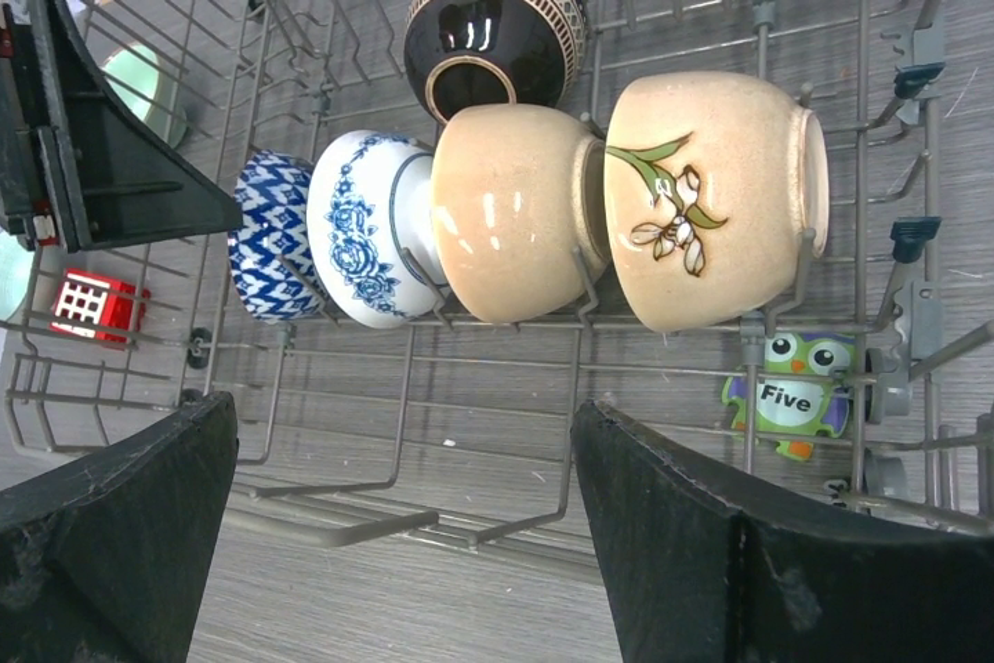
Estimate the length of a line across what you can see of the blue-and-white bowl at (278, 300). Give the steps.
Actual size ≈ 10.7 cm
Edge pixels: (265, 150), (279, 321)
Apparent size = √((279 - 265)² + (321 - 150)²) = 172 px
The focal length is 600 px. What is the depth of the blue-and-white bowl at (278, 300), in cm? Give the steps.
Distance = focal length × actual size / apparent size = 600 × 10.7 / 172 = 37.3 cm
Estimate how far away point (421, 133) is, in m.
0.459
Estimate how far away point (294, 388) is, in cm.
46.9
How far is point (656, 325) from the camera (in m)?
0.261
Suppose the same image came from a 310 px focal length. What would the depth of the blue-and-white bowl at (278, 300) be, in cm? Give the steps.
Distance = focal length × actual size / apparent size = 310 × 10.7 / 172 = 19.3 cm
